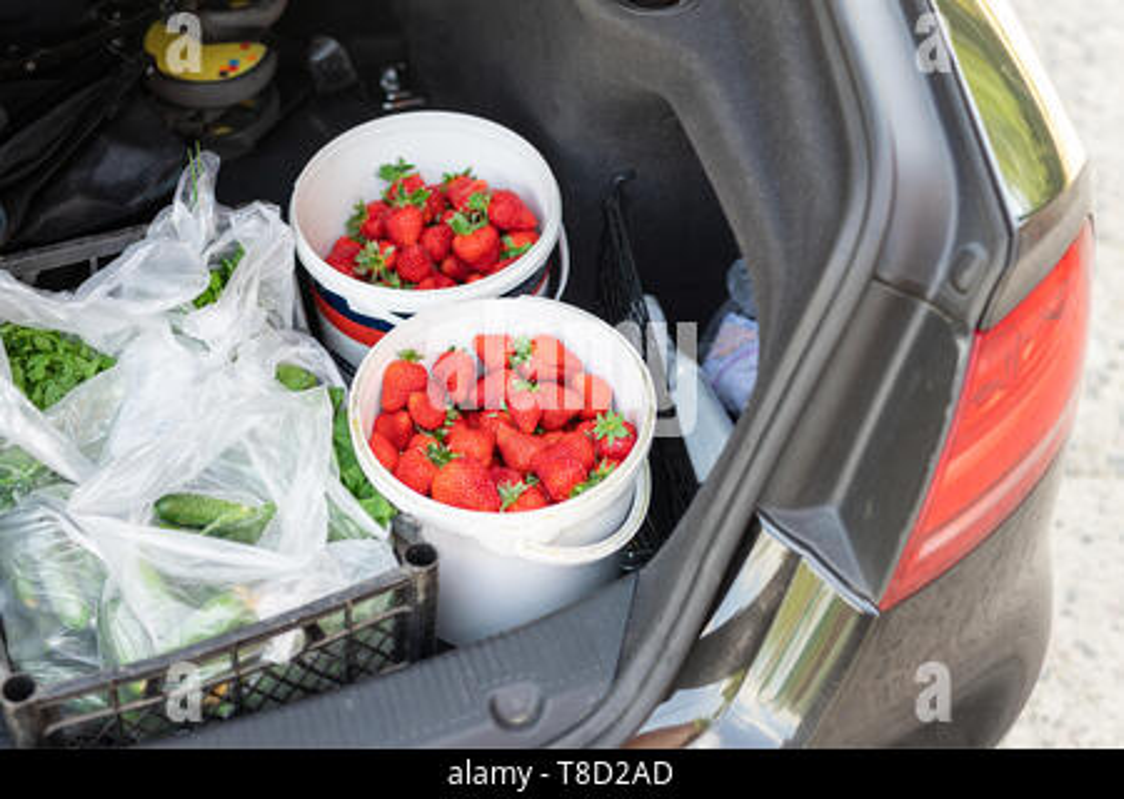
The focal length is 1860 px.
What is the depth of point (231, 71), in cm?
190.2
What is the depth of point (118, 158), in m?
1.690
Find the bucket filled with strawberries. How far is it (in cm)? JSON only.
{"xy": [508, 450], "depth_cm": 150.3}
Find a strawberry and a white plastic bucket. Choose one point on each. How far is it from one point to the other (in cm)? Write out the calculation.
Strawberry: pixel (465, 485), depth ≈ 143.7 cm
White plastic bucket: pixel (508, 528), depth ≈ 140.6 cm
Gap in the image plane ≈ 4.6 cm
Depth gap = 143.7 − 140.6 = 3.1 cm
Distance = √(gap in the image plane² + depth gap²) = √(4.6² + 3.1²) = 5.5 cm
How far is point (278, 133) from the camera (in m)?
1.972
